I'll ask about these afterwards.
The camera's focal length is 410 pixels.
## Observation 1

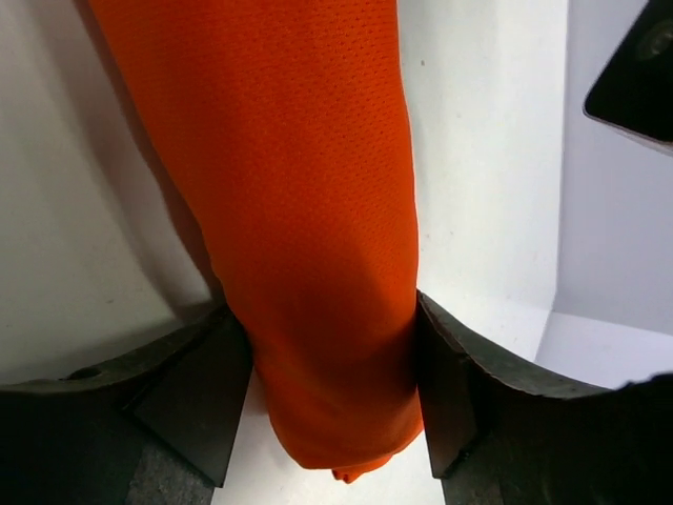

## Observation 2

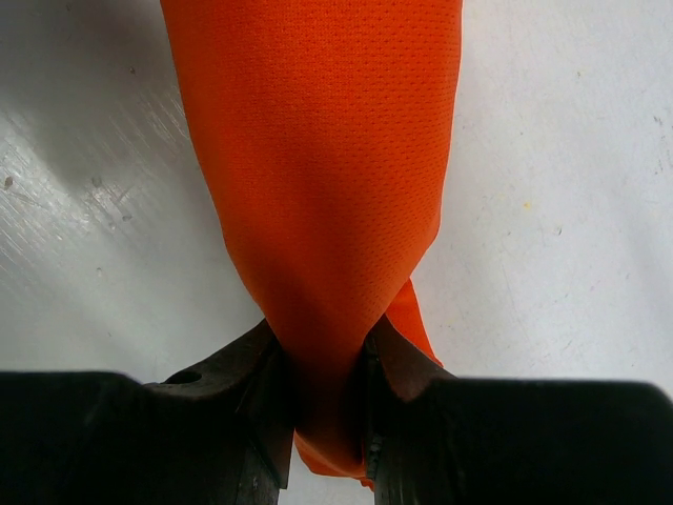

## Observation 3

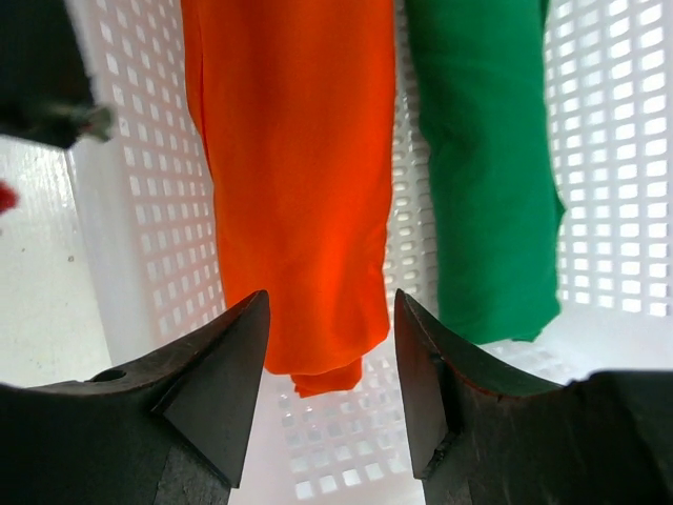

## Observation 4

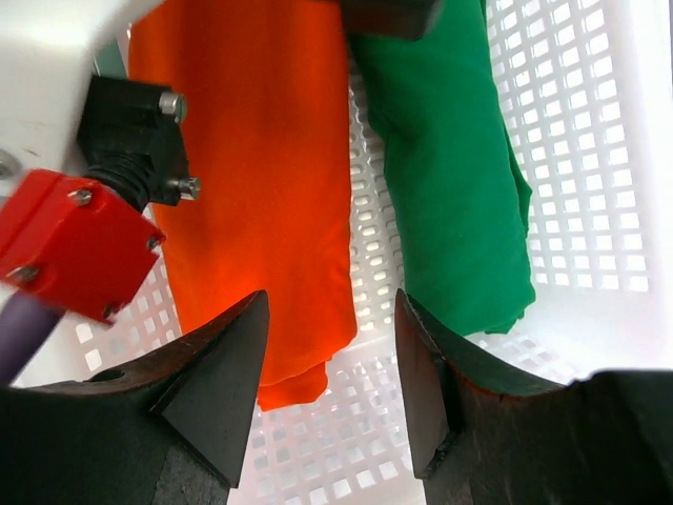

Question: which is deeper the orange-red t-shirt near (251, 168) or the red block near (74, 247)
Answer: orange-red t-shirt

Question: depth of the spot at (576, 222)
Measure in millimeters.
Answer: 211

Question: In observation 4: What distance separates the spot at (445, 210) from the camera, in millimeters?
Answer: 174

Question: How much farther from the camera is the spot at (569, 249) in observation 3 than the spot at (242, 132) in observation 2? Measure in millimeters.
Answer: 152

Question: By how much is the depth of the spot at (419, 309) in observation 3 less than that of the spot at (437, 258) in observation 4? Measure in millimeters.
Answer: 53

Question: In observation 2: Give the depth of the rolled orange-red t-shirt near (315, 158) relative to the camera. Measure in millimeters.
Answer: 82

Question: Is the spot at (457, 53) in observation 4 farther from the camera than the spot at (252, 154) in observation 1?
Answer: Yes.

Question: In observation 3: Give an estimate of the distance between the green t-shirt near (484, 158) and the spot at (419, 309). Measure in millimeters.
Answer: 80

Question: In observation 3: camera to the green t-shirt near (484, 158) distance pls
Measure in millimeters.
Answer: 166

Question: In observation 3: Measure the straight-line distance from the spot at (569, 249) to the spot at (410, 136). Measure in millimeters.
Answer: 118

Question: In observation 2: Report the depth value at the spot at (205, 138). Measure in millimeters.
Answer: 87

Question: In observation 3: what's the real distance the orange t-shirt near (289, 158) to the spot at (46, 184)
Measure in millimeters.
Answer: 140

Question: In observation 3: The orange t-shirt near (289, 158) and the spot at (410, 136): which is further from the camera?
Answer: spot at (410, 136)

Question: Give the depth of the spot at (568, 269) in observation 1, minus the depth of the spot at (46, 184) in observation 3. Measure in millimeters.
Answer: 567

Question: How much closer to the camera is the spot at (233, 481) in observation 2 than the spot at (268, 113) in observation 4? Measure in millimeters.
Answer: 104

